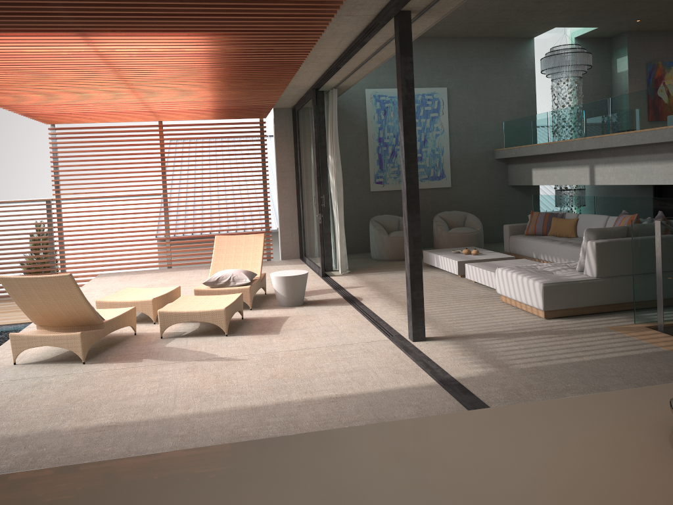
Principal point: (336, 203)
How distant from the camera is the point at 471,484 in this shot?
1094mm

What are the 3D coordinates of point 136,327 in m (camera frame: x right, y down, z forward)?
(-2.21, 1.36, 6.42)

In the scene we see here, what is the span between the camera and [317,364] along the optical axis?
15.7 feet

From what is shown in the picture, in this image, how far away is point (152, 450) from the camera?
11.0 ft

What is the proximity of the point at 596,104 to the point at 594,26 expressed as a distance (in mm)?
3298

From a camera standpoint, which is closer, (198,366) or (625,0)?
(198,366)

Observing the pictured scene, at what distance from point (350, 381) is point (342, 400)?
36 cm

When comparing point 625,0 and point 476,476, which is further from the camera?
point 625,0

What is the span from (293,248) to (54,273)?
442 cm

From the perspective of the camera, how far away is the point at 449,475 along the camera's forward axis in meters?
1.13

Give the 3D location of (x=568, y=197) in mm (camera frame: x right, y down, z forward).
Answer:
(4431, -117, 11076)

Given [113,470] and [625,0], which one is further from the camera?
[625,0]

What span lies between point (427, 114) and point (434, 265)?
3.88 metres

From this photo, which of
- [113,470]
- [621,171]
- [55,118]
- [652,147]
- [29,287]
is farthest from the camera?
[55,118]

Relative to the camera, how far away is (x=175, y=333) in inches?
239

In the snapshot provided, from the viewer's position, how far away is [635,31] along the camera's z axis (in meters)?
12.2

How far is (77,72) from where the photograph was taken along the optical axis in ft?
20.2

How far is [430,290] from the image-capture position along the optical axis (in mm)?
7511

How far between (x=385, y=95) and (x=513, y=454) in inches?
427

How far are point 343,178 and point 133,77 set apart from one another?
5.66 meters

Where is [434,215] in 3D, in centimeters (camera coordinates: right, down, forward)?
(202, 24, 1200)

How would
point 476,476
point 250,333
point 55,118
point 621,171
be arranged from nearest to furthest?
point 476,476 → point 250,333 → point 621,171 → point 55,118

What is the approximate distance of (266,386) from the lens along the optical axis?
433 cm
